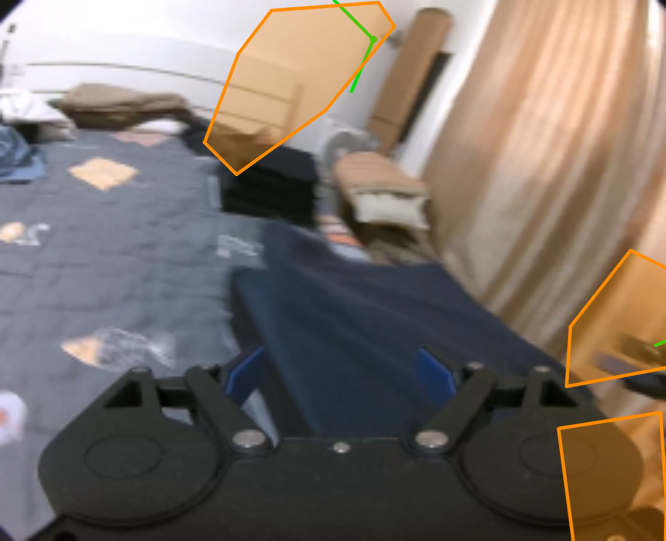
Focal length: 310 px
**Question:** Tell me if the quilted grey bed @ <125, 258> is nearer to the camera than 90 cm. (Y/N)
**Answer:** Y

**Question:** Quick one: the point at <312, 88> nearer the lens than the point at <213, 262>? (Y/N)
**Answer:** N

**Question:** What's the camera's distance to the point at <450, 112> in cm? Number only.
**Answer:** 136.5

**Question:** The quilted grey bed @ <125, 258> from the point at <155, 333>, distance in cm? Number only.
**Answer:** 17.0

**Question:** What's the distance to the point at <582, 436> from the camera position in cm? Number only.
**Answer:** 4.9

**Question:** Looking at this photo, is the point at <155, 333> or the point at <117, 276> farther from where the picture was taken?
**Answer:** point at <117, 276>

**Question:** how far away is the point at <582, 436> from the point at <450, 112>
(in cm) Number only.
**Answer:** 164.9

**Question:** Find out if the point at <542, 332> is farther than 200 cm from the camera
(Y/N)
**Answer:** N

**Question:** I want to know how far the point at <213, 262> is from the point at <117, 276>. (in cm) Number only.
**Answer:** 16.3

